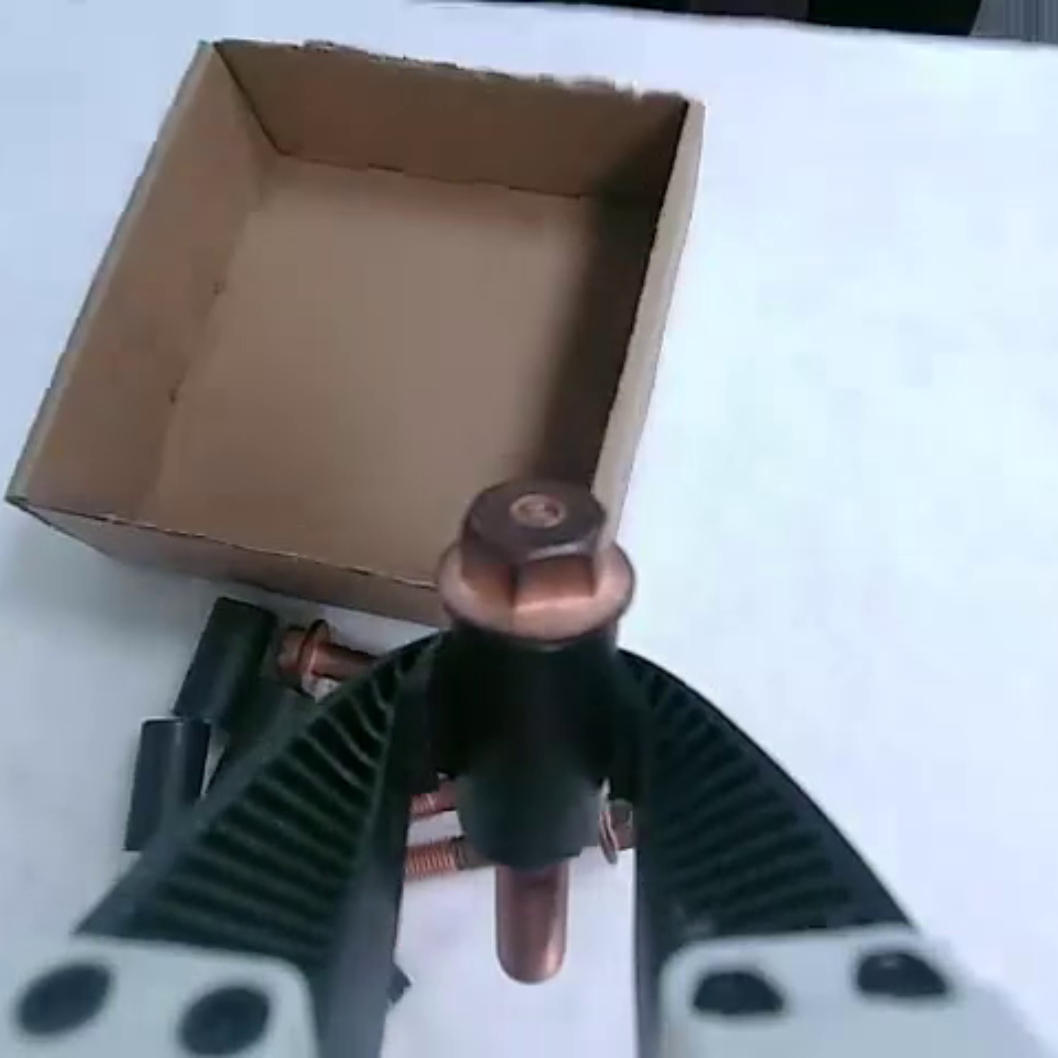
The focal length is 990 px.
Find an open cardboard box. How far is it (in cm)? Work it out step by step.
Pixel: (404, 333)
Opposite edges: (295, 594), (412, 62)
Size in the image = sqrt((412 - 295)^2 + (594 - 62)^2) = 545 px
Real size ≈ 15.7 cm
Depth = focal length * real size / size in the image = 990 * 15.7 / 545 = 28.5 cm
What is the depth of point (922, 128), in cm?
32.2
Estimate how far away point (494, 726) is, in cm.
12.2
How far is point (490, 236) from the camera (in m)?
0.322
